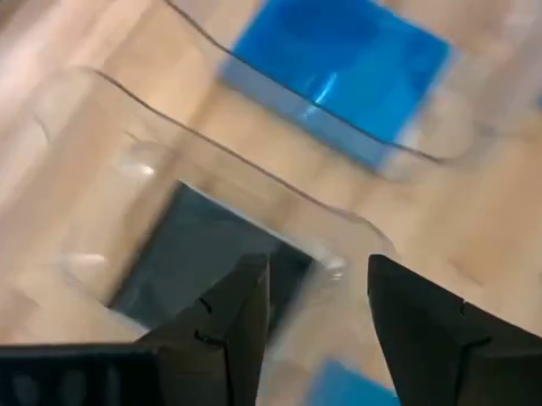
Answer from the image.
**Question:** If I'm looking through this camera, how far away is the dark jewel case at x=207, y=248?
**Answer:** Approx. 0.320 metres.

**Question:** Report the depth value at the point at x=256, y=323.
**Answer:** Approx. 0.082 metres.

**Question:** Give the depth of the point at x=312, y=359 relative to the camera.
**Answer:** Approx. 0.304 metres.

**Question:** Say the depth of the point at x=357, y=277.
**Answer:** Approx. 0.313 metres.

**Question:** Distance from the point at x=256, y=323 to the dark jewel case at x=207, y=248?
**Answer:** Approx. 0.243 metres.

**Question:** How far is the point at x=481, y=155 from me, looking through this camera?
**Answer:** Approx. 0.325 metres.

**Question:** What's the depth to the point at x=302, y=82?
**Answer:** Approx. 0.338 metres.

